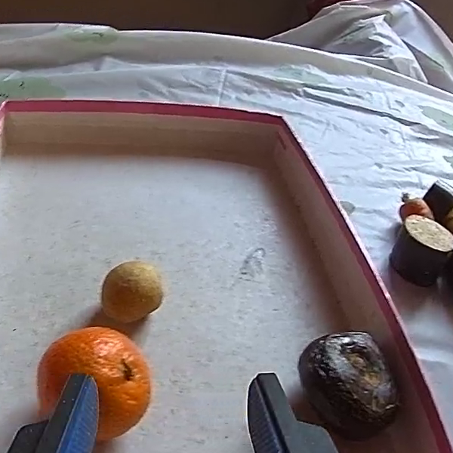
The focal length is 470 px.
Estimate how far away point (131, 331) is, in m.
0.197
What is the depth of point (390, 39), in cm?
62.6
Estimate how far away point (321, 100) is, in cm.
38.9
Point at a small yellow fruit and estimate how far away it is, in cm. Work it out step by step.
Pixel: (134, 291)
Edges: (101, 291), (163, 291)
Span in pixels = 163 − 101 = 62 px
Real span ≈ 2.5 cm
Depth = focal length × real span / span in pixels = 470 × 2.5 / 62 = 19.0 cm
